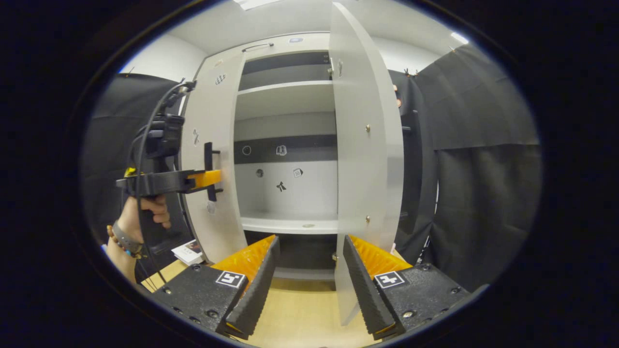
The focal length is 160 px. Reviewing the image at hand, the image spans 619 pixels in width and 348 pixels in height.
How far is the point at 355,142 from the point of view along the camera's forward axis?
6.94 inches

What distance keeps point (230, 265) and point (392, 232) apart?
12.3cm

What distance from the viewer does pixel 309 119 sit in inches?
22.30

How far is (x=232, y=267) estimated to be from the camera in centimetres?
8.1

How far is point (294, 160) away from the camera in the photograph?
1.971 ft

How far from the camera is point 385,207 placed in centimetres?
9.8

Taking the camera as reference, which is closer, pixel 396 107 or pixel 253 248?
pixel 396 107

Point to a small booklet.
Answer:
(188, 251)

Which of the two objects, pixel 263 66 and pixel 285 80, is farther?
pixel 285 80

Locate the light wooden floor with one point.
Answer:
(300, 309)

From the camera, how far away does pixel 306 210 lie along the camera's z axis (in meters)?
0.62

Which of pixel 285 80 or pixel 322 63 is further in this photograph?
pixel 285 80

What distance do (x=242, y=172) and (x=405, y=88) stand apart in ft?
4.07

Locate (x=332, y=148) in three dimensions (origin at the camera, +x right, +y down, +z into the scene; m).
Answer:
(0.084, -0.128, 0.572)

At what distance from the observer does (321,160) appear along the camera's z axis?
58.6cm

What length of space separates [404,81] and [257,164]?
1217mm

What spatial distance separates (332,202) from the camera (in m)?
0.60

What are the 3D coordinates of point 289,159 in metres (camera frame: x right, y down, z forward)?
(-0.082, -0.081, 0.602)

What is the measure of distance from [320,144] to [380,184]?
49.4 centimetres
